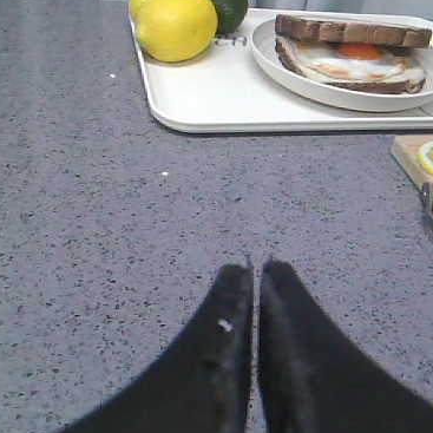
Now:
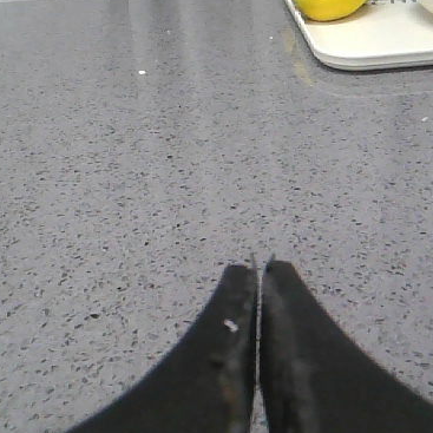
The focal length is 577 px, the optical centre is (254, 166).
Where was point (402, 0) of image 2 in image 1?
[243, 42]
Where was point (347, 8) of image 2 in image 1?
[189, 53]
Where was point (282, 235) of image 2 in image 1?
[93, 338]
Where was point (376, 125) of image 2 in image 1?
[196, 205]
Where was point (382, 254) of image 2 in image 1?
hidden
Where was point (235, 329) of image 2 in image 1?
on the gripper
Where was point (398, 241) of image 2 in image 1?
hidden
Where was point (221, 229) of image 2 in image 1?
[35, 331]
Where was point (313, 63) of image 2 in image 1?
[150, 117]
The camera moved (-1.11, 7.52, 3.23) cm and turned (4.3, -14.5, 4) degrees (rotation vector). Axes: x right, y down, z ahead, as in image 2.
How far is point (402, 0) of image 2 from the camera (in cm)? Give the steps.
In image 1: (243, 42)
Lens distortion: small
Corrected for the turn = (243, 42) rotated by (-4.3, 14.5, -4) degrees = (383, 80)
Disparity in y = 80 - 0 = 80 px
Pixels from centre = 80 - 166 = -86 px
Depth = (focal length × move down - pixels from centre × move ahead) / disparity = (577 × 7.52 - (-86) × 3.23) / 80 = (4339.04 - (-277.78)) / 80 = 4616.82 / 80 = 57.7 cm
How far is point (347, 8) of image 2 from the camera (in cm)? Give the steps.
In image 1: (189, 53)
Lens distortion: small
Corrected for the turn = (189, 53) rotated by (-4.3, 14.5, -4) degrees = (330, 97)
Disparity in y = 97 - 8 = 89 px
Pixels from centre = 97 - 166 = -69 px
Depth = (focal length × move down - pixels from centre × move ahead) / disparity = (577 × 7.52 - (-69) × 3.23) / 89 = (4339.04 - (-222.87)) / 89 = 4561.91 / 89 = 51.3 cm
